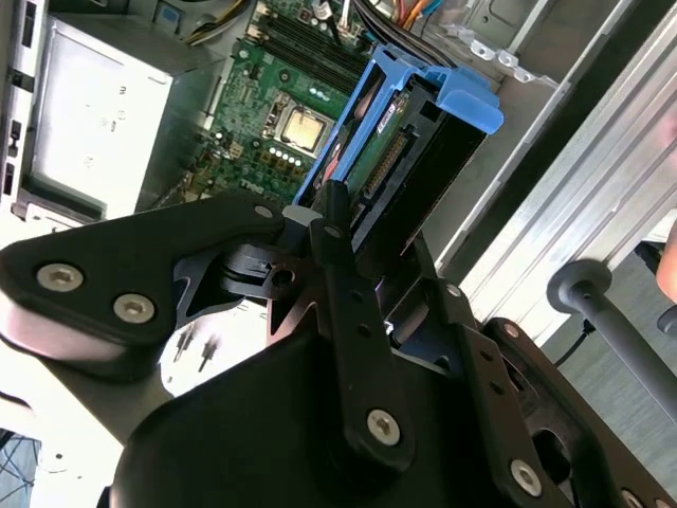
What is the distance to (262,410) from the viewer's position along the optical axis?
2.59 inches

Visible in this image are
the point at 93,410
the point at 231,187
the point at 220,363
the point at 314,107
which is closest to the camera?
the point at 93,410

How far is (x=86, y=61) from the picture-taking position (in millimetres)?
274

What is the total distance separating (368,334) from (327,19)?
1.210 feet

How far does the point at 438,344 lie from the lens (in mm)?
106

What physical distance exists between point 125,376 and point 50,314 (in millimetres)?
14

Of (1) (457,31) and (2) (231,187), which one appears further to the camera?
(2) (231,187)

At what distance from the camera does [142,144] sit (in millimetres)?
301

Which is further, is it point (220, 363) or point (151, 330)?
point (220, 363)

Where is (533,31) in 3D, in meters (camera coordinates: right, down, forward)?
(0.187, -0.210, 0.394)

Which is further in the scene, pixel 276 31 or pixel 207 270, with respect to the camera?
pixel 276 31

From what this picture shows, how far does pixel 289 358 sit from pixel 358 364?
0.043 feet

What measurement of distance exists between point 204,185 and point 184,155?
4.8cm

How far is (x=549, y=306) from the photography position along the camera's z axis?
1.835 feet

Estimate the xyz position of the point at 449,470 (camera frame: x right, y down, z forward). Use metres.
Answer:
(0.019, 0.037, 0.070)

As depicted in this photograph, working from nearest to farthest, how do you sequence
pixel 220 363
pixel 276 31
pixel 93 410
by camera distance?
pixel 93 410, pixel 276 31, pixel 220 363

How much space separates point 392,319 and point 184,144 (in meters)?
0.341

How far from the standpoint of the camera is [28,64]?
26.7 cm

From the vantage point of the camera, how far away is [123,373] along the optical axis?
0.214 ft

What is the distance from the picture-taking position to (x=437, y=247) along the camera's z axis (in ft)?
1.287

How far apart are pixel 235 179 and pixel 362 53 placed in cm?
18.6

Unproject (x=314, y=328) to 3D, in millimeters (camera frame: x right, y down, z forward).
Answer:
(-5, 16, 88)

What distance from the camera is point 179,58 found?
12.89 inches
